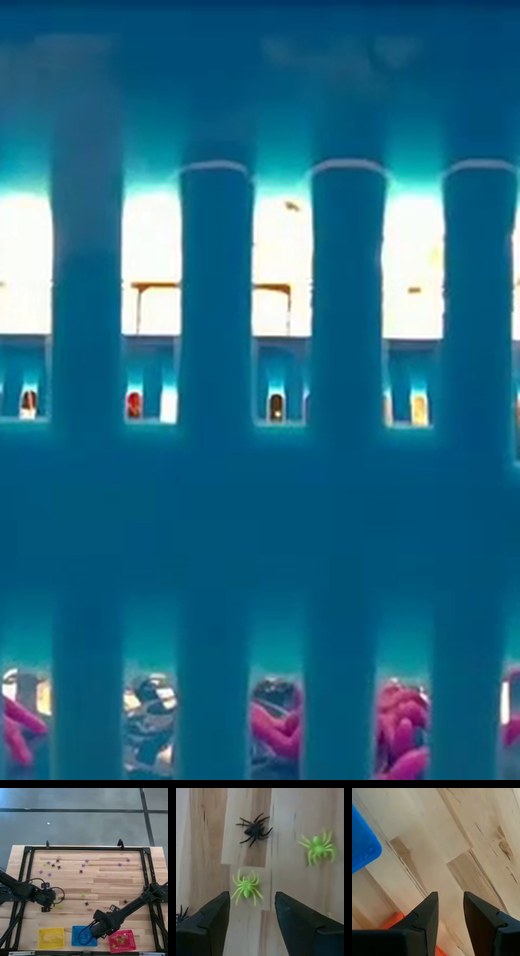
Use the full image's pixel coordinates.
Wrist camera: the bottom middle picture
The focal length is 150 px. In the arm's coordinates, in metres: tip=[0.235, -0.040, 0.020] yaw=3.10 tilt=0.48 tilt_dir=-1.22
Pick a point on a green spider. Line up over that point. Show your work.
Green spider: pixel (246, 887)
Where the gripper would land: (258, 897)
Error right in the image ~ -0.010 m
Error up in the image ~ 0.010 m
Image right, in the arm's axes = (cos(yaw), sin(yaw)) = (cos(3.10), sin(3.10)) = (-0.999, 0.042)
Image up, in the arm's axes = (-sin(yaw), cos(yaw)) = (-0.042, -0.999)
Move = error right * image right + error up * image up = -0.010 * (-0.999, 0.042) + 0.010 * (-0.042, -0.999) = (0.010, -0.010) m
Target = tip + move = (0.235, -0.040) + (0.010, -0.010) = (0.245, -0.050) m
Length of the move = sqrt(0.010**2 + (-0.010)**2) = 0.014 m
Lined up to begin with (within 0.02 m)? 0.014 < 0.02, so yes
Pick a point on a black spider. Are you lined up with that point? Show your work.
Black spider: pixel (253, 831)
Where the gripper would land: (258, 897)
Error right in the image ~ -0.003 m
Error up in the image ~ 0.061 m
Image right, in the arm's axes = (cos(yaw), sin(yaw)) = (cos(3.10), sin(3.10)) = (-0.999, 0.042)
Image up, in the arm's axes = (-sin(yaw), cos(yaw)) = (-0.042, -0.999)
Move = error right * image right + error up * image up = -0.003 * (-0.999, 0.042) + 0.061 * (-0.042, -0.999) = (0.000, -0.061) m
Target = tip + move = (0.235, -0.040) + (0.000, -0.061) = (0.235, -0.101) m
Length of the move = sqrt(0.000**2 + (-0.061)**2) = 0.061 m
Lined up (within 0.02 m)? 0.061 >= 0.02, so no
